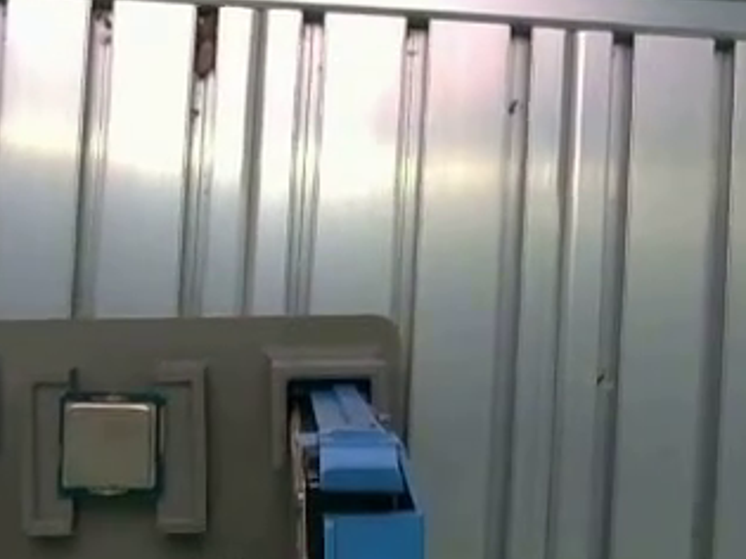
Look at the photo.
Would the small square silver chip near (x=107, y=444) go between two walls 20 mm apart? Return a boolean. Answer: false
